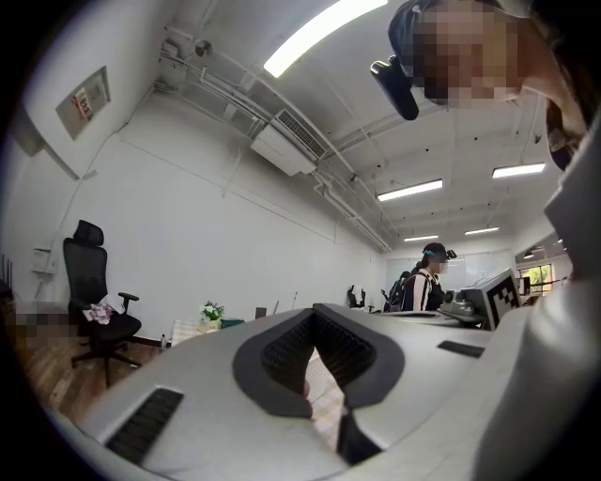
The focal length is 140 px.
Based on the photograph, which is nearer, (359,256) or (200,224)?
(200,224)

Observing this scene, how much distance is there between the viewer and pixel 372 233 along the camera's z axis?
411.3cm

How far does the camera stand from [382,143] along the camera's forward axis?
6.883ft

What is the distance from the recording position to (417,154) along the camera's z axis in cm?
210.9

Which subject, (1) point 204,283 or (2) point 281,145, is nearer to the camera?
(1) point 204,283

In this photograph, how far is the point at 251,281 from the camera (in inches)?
71.17

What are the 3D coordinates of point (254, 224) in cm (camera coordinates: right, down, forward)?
(-80.4, -15.5, 193.6)

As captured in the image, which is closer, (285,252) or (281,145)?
(281,145)

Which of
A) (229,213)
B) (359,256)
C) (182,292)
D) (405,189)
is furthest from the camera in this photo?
(359,256)

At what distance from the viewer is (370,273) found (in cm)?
494.8

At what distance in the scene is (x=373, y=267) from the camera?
522.8 centimetres

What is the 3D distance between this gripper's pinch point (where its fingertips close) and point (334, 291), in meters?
3.362

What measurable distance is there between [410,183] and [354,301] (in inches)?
128.61

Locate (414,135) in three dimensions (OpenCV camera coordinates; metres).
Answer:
(1.780, -1.712, 1.776)

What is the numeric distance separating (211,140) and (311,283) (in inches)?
112.72

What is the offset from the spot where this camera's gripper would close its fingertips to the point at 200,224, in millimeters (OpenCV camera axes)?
(-1289, -190, 1295)

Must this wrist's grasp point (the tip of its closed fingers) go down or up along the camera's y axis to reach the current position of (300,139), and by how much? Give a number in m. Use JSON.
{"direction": "up", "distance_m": 1.316}

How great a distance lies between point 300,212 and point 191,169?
1.853m

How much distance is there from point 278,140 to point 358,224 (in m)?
2.726

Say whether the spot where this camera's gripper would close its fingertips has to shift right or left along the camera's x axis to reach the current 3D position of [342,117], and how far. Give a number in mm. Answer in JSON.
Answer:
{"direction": "right", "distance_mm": 461}

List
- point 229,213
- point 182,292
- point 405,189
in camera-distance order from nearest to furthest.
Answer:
point 182,292 → point 229,213 → point 405,189

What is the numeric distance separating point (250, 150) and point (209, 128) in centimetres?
69.4

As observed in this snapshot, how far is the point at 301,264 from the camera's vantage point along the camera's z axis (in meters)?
2.541

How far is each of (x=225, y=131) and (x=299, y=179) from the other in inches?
60.41

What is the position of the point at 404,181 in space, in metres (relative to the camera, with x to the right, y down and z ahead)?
(2.204, -1.269, 2.846)

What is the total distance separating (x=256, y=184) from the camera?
6.599 ft

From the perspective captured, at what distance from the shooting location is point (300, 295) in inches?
95.13
